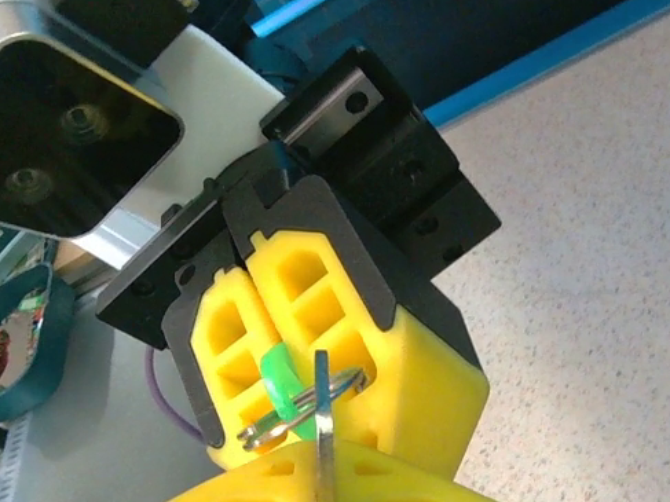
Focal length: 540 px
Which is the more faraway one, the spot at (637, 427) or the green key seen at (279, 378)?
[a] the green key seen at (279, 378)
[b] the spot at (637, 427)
b
